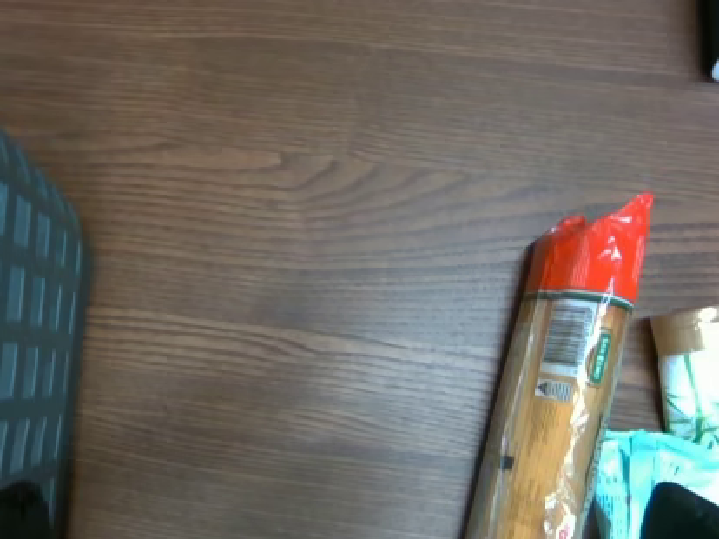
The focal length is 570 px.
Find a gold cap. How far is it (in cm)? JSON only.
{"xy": [693, 329], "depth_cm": 34.2}
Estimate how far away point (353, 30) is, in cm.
40.6
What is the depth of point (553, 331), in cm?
32.7
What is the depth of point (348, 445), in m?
0.365
